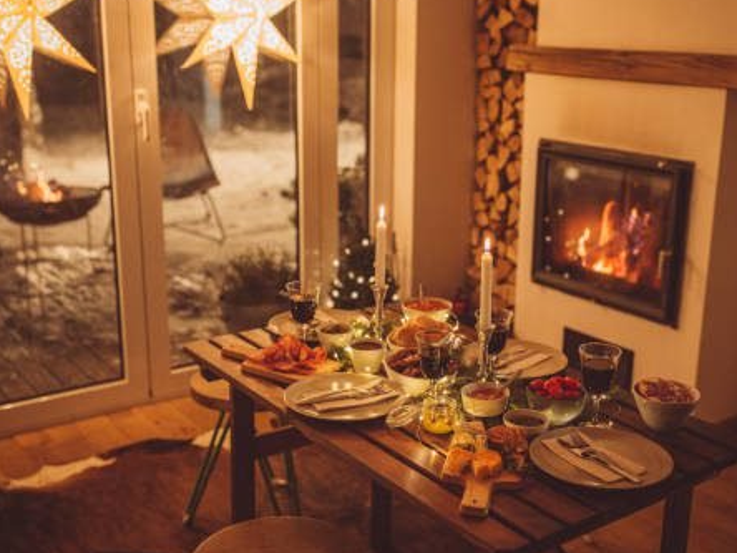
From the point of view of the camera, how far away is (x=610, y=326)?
3.73 metres

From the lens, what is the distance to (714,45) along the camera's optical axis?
3.22 metres

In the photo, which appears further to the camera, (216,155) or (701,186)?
(216,155)

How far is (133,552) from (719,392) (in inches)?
85.0

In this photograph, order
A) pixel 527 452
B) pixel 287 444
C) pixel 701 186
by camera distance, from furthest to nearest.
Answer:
1. pixel 701 186
2. pixel 287 444
3. pixel 527 452

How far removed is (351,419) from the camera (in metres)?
2.15

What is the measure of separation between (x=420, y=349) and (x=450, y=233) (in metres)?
2.42

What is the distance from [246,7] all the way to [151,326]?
1.33 meters

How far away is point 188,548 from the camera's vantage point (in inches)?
116

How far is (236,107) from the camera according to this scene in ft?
13.0

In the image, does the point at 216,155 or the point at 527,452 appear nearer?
the point at 527,452

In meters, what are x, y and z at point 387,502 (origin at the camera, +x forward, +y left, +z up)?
(2.91, -0.06, -0.69)

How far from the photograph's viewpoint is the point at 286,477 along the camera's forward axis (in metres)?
3.31

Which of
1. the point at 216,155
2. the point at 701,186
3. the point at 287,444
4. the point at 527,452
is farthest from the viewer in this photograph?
the point at 216,155

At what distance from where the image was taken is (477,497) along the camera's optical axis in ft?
5.96

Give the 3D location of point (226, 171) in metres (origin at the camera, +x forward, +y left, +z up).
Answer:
(4.04, 0.59, 0.44)

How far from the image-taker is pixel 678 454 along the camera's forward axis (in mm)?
2012

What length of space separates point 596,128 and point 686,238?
574mm

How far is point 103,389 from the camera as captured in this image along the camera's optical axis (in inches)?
153

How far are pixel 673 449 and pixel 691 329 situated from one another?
4.88 feet

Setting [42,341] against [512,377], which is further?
[42,341]

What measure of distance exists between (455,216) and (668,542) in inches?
99.2

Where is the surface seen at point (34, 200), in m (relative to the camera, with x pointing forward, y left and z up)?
(3.61, 1.24, 0.28)
